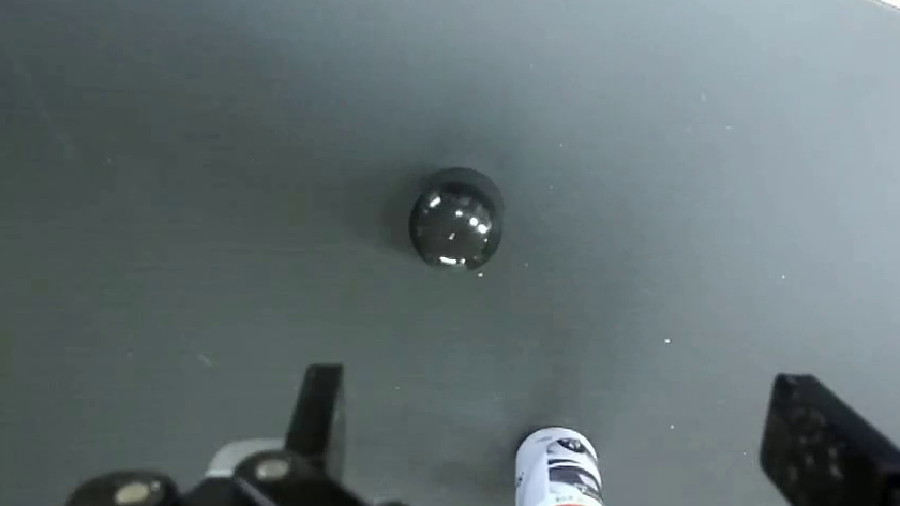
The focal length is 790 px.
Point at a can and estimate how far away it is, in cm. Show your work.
Position in the image: (563, 499)
Edge pixels: (516, 500), (601, 495)
Size in pixels = √((601 − 516)² + (500 − 495)²) = 85 px
Physical size ≈ 4.9 cm
Distance = focal length × physical size ÷ size in pixels = 790 × 4.9 ÷ 85 = 45.5 cm
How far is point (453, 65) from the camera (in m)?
0.438
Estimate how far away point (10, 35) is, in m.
0.461
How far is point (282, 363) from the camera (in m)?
0.520
